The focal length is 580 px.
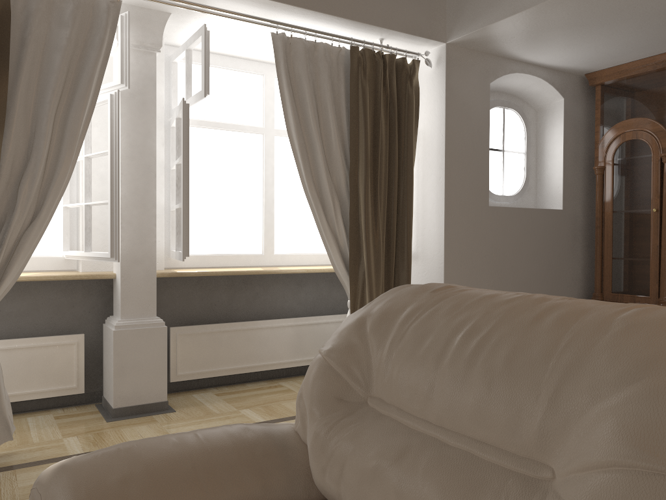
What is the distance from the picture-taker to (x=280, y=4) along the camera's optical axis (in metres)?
3.18

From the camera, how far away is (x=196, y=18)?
3.39 meters

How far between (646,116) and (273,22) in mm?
2737

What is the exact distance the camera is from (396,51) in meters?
3.72

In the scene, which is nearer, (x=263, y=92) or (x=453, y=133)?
(x=453, y=133)

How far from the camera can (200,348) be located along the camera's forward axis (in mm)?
3776

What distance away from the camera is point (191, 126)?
3.95 m

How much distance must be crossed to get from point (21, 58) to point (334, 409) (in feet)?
7.76

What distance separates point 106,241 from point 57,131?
93 cm

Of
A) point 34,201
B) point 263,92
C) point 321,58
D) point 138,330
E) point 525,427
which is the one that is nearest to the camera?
point 525,427

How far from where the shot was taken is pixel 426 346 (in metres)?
1.13

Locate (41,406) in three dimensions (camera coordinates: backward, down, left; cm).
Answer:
(-338, 92, 171)

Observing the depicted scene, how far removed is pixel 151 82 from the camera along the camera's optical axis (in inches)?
131

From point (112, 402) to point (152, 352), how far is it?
0.34m

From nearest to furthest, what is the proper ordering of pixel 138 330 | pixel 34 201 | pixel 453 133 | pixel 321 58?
pixel 34 201 < pixel 138 330 < pixel 321 58 < pixel 453 133

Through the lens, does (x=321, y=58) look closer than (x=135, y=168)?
No

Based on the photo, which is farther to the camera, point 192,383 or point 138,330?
point 192,383

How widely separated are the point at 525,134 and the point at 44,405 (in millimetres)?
3882

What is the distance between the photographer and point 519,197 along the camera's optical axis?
4522mm

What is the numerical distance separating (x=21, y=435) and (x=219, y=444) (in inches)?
87.5

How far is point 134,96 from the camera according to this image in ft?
10.8

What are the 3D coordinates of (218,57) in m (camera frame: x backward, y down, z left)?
(-4.03, -1.34, 0.80)

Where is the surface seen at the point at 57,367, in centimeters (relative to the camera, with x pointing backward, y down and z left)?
(-333, 68, 159)
